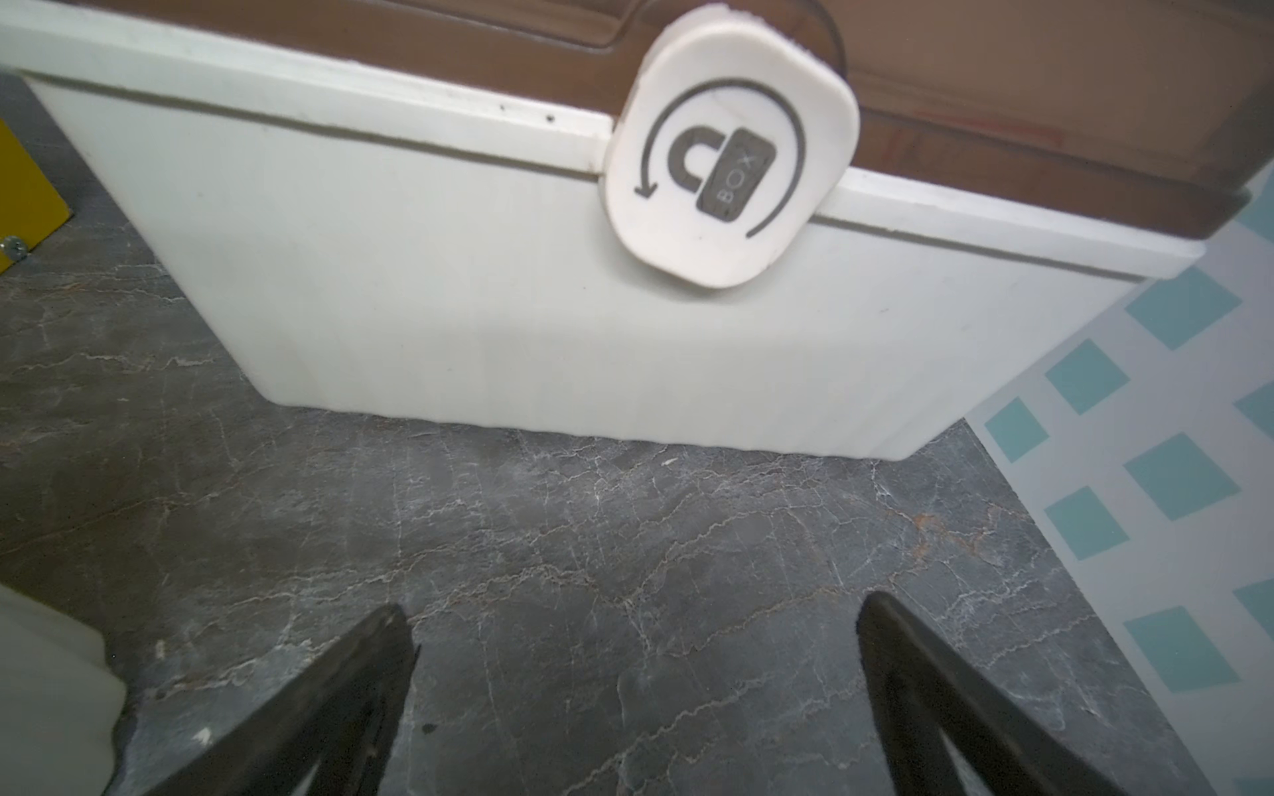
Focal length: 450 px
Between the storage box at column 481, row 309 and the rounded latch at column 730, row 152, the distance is 8.7cm.
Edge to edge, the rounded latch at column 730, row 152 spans 5.2cm.
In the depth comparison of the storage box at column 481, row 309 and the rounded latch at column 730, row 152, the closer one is the rounded latch.
